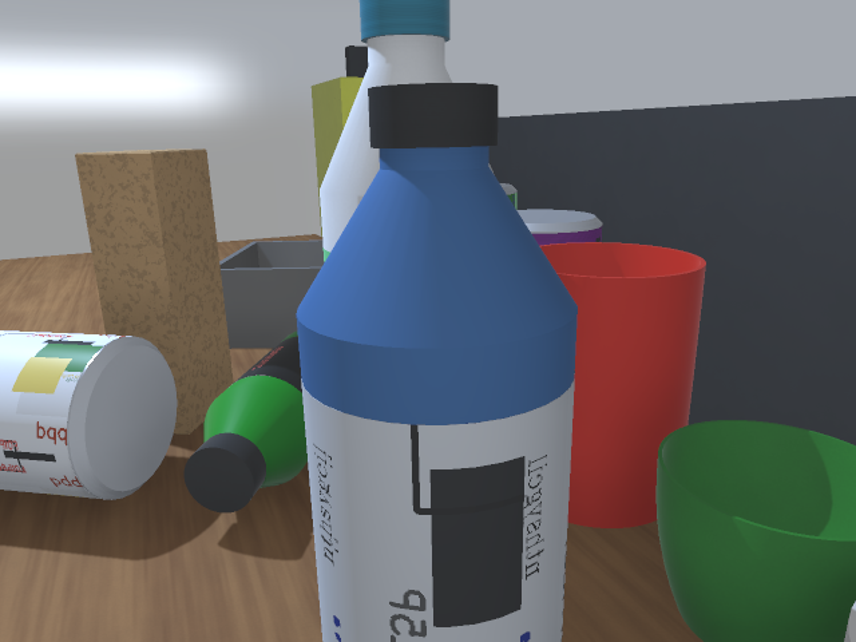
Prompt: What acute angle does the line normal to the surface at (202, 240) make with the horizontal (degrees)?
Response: Around 0°

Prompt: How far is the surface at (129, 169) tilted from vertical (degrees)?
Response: Around 0°

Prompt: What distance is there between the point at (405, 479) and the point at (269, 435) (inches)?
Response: Around 6.0 inches

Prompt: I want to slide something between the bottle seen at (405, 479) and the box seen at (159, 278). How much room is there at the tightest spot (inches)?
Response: Around 7.1 inches

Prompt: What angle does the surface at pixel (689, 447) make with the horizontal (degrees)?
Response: Around 88°

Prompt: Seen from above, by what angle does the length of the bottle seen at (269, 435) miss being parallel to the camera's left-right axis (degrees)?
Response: Around 82°

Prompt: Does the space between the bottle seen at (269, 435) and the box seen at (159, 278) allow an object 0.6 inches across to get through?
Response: Yes

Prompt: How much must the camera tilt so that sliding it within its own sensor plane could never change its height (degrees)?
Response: Around 73°

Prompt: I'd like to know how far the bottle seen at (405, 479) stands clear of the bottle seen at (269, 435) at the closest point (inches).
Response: Around 2.7 inches

